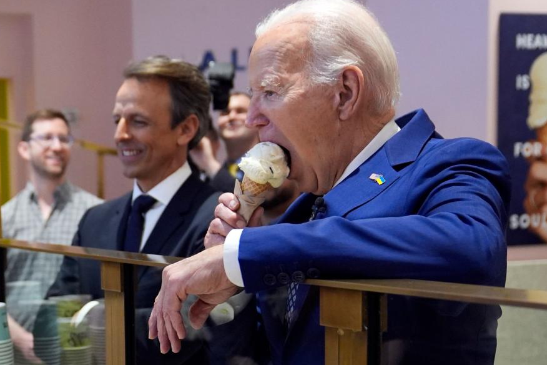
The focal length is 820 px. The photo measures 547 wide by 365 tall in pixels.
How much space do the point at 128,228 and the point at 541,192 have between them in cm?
224

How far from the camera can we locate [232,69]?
3.41 meters

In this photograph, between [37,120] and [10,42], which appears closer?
[37,120]

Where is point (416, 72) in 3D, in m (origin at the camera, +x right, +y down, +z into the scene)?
(0.69, -0.53, 3.97)

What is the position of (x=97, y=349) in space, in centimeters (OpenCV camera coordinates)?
(-36, 34, 168)

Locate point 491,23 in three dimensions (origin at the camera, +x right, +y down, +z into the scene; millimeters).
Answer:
(1003, -732, 3782)

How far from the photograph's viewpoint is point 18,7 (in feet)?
21.0

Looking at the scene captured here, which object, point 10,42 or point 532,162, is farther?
point 10,42

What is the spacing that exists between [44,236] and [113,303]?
8.08 feet

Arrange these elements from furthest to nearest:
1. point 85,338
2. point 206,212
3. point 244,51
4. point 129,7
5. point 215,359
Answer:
point 129,7 > point 244,51 > point 206,212 > point 85,338 > point 215,359

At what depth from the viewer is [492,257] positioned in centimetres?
116

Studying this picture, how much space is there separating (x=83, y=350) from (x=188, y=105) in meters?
1.11

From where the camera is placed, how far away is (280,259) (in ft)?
3.87

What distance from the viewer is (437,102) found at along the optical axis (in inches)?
155

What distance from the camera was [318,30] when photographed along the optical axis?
4.97 feet

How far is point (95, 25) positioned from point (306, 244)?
5.85 metres

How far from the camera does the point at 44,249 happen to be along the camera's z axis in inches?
71.9

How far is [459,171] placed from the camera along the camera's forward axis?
1325mm

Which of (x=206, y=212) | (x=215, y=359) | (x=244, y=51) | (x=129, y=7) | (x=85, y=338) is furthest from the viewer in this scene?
(x=129, y=7)

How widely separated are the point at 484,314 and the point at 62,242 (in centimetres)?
316

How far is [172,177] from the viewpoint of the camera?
8.28 ft

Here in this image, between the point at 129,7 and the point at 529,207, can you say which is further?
the point at 129,7

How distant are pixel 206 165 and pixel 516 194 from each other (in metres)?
1.50
